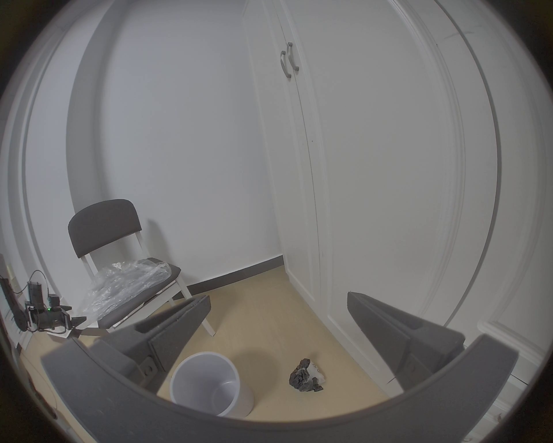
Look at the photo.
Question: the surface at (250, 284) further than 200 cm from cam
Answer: no

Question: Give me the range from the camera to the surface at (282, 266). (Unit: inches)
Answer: 46.1 in

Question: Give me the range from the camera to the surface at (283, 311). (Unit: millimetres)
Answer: 764 mm

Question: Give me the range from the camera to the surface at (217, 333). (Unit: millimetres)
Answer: 654 mm

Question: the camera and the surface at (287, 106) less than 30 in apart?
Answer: yes

